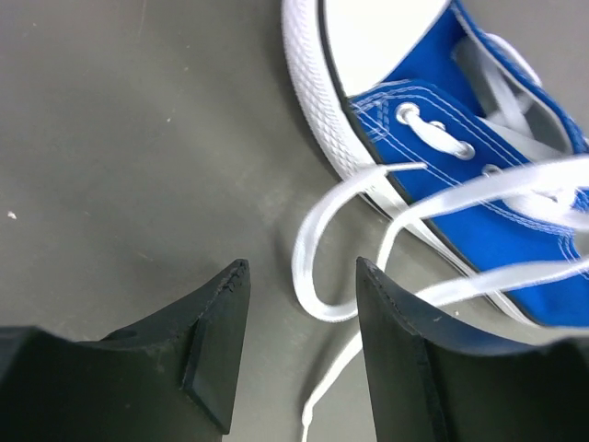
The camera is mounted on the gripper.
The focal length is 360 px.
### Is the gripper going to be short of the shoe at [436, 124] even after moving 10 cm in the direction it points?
No

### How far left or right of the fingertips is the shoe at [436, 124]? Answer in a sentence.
It's 5.8 cm right.

